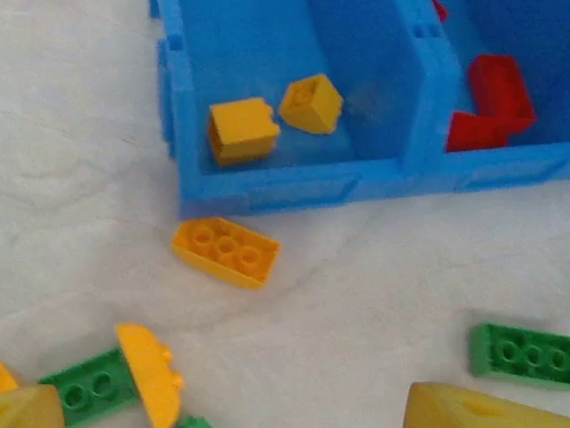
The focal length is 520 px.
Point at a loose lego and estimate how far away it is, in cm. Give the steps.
Position in the image: (226, 251)
Edge pixels: (178, 229), (270, 269)
Apparent span = √((270 − 178)² + (269 − 229)²) = 100 px
Real span ≈ 6.4 cm
Distance from the camera = focal length × real span ÷ apparent span = 520 × 6.4 ÷ 100 = 33.3 cm
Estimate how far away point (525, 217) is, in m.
0.388
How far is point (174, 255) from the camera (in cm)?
34.5
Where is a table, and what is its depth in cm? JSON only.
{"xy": [12, 188], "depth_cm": 35.4}
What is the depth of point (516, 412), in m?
0.076
